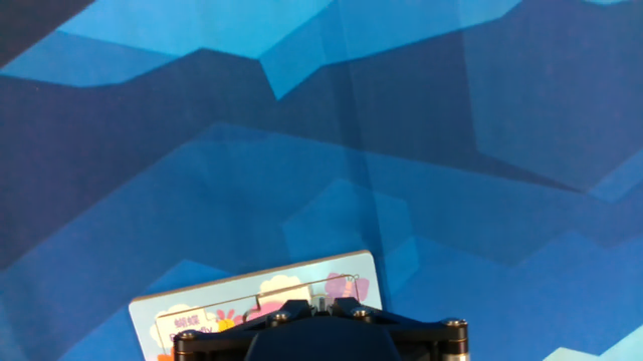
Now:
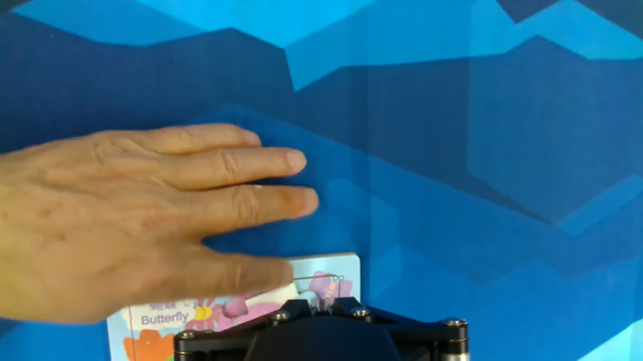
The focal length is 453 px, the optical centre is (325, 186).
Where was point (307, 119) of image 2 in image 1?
[295, 126]
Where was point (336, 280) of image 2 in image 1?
[351, 279]
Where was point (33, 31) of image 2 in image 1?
[20, 88]
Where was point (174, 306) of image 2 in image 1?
[197, 321]
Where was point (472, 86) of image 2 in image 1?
[468, 60]
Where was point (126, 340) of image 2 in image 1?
[159, 356]
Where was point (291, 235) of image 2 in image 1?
[298, 241]
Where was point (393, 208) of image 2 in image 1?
[399, 200]
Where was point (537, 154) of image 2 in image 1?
[554, 121]
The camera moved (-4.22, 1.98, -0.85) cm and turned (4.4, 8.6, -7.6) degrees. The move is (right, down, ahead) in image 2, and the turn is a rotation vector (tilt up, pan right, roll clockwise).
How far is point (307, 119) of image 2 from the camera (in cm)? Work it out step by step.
Match in image 1: (295, 126)
Lens distortion: small
Corrected for the turn = (295, 126) rotated by (-4.4, -8.6, 7.6) degrees = (232, 152)
Disparity in x = 232 − 307 = -75 px
Pixels from centre = 232 − 325 = -93 px
Depth = (focal length × move right − pixels from centre × move ahead) / disparity = (453 × (-4.22) − (-93) × (-0.85)) / (-75) = (-1911.66 − 79.05) / (-75) = -1990.71 / (-75) = 26.5 cm
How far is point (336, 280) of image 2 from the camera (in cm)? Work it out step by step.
Match in image 1: (351, 279)
Lens distortion: small
Corrected for the turn = (351, 279) rotated by (-4.4, -8.6, 7.6) degrees = (268, 315)
Disparity in x = 268 − 336 = -68 px
Pixels from centre = 268 − 325 = -57 px
Depth = (focal length × move right − pixels from centre × move ahead) / disparity = (453 × (-4.22) − (-57) × (-0.85)) / (-68) = (-1911.66 − 48.45) / (-68) = -1960.11 / (-68) = 28.8 cm
